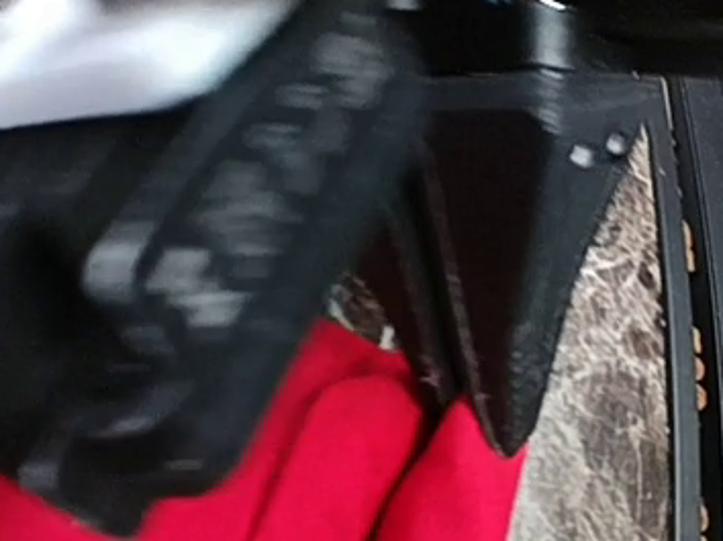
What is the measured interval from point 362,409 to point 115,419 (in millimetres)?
93

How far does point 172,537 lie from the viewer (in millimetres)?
116

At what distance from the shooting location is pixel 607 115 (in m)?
0.11

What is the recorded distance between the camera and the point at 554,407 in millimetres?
158

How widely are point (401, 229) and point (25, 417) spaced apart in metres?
0.07

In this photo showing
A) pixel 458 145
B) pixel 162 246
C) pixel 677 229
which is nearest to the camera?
pixel 162 246

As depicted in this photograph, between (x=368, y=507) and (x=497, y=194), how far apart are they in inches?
2.53

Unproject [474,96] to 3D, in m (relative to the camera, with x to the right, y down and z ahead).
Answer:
(0.014, -0.022, 0.088)

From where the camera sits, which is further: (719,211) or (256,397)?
(719,211)

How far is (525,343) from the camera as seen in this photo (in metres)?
0.12

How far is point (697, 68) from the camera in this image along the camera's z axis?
114mm

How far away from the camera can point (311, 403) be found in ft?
0.45

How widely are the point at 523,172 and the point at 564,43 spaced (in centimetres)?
1.8

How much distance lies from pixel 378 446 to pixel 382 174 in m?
0.08

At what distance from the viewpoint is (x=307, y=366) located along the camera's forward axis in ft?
0.47

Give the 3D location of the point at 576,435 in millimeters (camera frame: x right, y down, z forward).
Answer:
(50, 39, 156)

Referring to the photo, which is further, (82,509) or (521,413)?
(521,413)

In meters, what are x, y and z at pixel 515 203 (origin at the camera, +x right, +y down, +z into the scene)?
(0.021, -0.009, 0.095)

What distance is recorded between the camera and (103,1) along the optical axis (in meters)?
0.05

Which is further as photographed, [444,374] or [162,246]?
[444,374]

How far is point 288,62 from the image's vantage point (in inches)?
1.96

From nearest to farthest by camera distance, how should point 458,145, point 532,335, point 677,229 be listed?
point 458,145 → point 532,335 → point 677,229
